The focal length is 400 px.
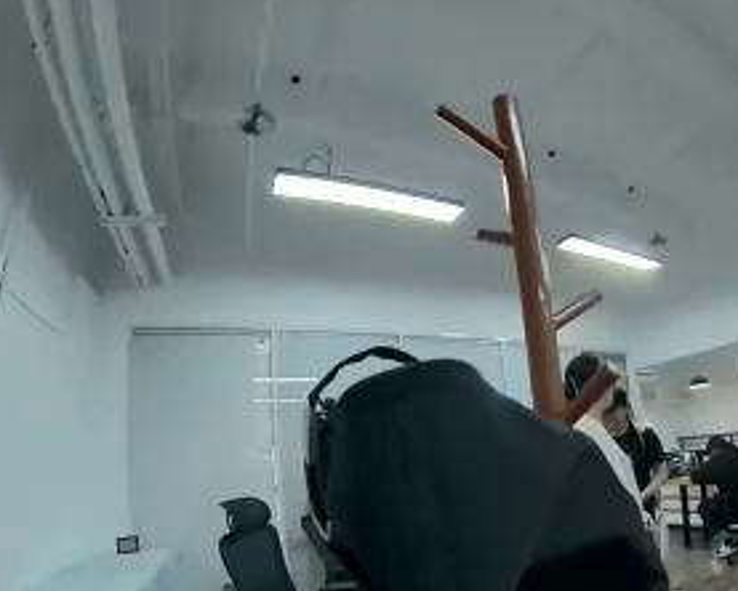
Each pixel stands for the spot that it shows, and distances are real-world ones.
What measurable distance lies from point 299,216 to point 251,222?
440mm

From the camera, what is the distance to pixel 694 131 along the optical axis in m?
2.589

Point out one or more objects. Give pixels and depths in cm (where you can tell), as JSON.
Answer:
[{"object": "coat rack", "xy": [528, 254], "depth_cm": 38.9}, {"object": "cap", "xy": [451, 504]}]

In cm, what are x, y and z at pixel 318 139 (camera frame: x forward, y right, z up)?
(311.7, -39.6, 117.3)

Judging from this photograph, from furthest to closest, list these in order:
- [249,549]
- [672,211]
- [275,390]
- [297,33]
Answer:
1. [672,211]
2. [275,390]
3. [297,33]
4. [249,549]

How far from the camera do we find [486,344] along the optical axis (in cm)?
363.1

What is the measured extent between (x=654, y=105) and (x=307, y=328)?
313.9cm

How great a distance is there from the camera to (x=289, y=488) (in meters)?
2.759

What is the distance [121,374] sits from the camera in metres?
2.825

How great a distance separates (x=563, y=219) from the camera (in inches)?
153.74

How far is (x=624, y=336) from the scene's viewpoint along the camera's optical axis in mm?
4159

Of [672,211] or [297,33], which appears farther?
[672,211]

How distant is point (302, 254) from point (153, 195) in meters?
1.248

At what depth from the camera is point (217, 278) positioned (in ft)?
10.603

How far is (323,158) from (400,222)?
92.9cm

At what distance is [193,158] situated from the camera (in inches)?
122.07

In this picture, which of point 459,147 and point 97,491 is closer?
point 97,491

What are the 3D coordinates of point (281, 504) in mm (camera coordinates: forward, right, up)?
(2700, -696, -1480)
